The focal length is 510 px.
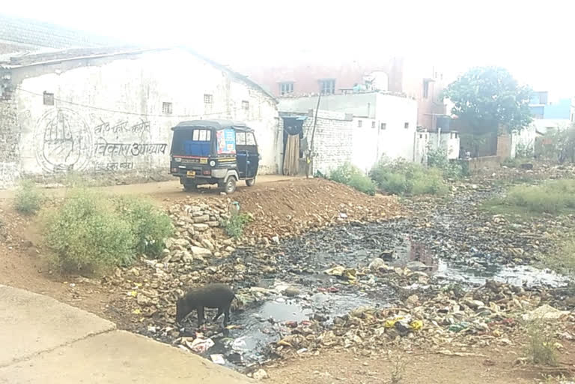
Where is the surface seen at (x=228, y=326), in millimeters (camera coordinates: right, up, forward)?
(-853, -1952, 7414)

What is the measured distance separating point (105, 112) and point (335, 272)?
928 cm

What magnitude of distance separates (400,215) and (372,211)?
3.37ft

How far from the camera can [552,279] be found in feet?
34.8

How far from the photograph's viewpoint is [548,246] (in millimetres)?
13492

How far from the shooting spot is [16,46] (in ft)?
60.9

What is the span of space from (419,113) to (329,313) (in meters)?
29.6

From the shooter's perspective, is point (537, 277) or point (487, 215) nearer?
point (537, 277)

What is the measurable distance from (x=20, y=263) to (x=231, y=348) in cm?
450

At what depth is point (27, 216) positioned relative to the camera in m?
10.4

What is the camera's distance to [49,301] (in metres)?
6.15

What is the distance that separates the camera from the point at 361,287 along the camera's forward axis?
9773mm

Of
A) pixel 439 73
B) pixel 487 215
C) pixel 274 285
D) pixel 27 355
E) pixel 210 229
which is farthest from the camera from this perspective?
pixel 439 73

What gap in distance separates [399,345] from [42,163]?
1149 cm

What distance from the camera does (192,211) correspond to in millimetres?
13156

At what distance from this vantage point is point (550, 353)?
16.6 ft

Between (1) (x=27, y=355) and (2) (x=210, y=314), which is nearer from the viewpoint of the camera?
(1) (x=27, y=355)

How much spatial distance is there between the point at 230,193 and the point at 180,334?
821 cm

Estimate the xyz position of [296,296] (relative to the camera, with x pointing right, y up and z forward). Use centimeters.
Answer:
(15, -187, 914)

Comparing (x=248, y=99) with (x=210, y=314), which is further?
(x=248, y=99)

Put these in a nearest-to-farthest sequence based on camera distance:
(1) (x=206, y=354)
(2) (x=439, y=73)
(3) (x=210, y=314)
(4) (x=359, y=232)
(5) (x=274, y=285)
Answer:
(1) (x=206, y=354), (3) (x=210, y=314), (5) (x=274, y=285), (4) (x=359, y=232), (2) (x=439, y=73)

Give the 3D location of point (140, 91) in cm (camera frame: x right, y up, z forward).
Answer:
(-486, 333, 1686)

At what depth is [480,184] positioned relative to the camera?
28375mm
